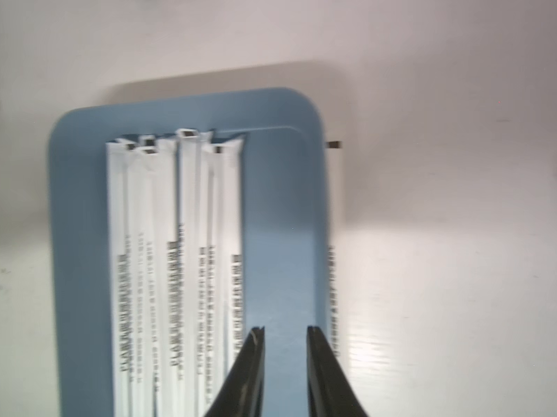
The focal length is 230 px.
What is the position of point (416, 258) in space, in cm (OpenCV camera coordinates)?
(9.3, 3.1, 15.9)

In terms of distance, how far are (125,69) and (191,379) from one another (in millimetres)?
231

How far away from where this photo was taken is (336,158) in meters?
0.164

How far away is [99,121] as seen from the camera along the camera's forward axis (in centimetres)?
17.6

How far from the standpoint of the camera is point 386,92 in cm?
15.9

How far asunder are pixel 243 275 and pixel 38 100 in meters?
0.219

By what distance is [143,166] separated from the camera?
0.588 ft

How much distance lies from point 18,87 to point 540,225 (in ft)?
1.327

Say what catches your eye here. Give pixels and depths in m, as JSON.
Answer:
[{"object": "single straw", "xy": [333, 288], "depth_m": 0.166}]

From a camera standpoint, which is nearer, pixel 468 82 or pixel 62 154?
pixel 468 82

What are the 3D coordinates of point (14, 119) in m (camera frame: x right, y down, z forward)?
(-0.226, -0.071, 0.199)

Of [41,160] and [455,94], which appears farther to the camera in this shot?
[41,160]

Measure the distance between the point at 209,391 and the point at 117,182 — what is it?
168 mm

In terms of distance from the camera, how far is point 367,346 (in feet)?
0.539

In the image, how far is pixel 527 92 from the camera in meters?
0.148

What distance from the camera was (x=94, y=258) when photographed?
185 millimetres

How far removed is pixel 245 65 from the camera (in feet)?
0.561

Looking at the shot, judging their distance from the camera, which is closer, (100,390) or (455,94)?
(455,94)
